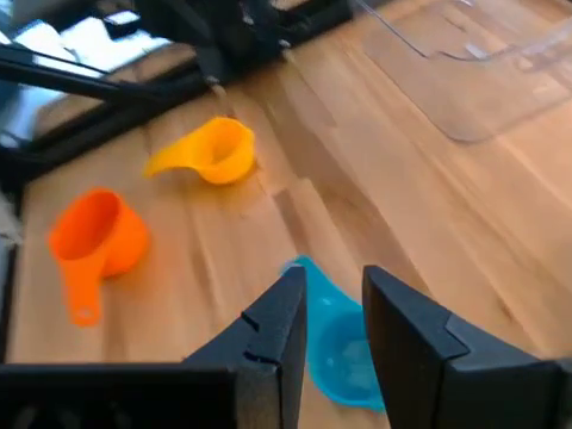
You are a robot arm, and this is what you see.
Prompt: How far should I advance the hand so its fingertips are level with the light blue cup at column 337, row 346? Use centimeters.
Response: Roughly 14.0 cm ahead of the tips.

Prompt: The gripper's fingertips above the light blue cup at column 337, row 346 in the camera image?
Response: Yes.

